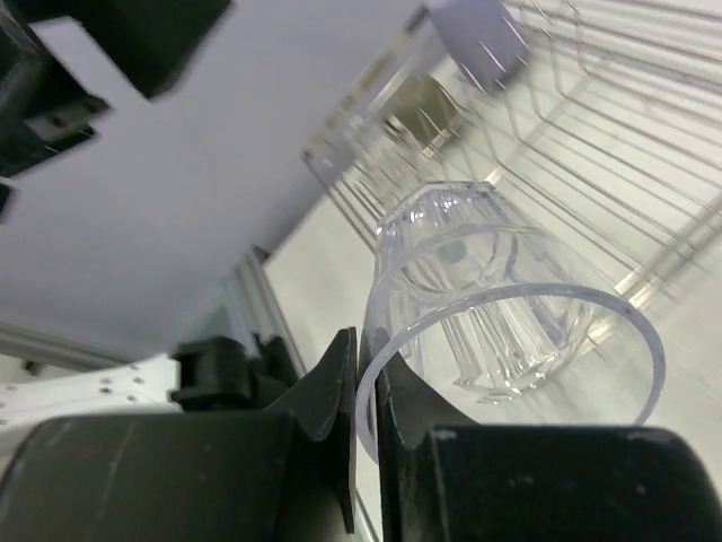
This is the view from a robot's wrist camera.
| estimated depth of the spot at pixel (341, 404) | 3 in |
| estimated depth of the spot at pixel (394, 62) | 21 in |
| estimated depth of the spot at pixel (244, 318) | 27 in |
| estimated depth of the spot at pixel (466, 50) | 19 in |
